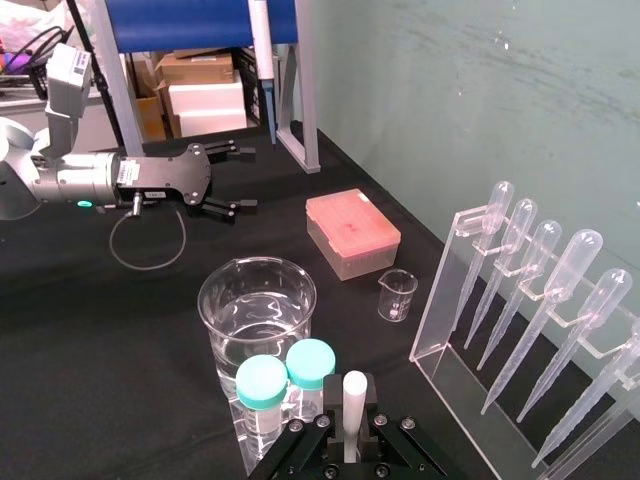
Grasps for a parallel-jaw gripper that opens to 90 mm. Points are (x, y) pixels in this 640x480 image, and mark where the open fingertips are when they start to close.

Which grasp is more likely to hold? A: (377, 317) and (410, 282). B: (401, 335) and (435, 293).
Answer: A

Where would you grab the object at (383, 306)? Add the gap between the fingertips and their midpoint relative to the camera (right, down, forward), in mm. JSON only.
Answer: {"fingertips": [[367, 292], [421, 306]], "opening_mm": 63, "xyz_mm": [82, 62, 456]}

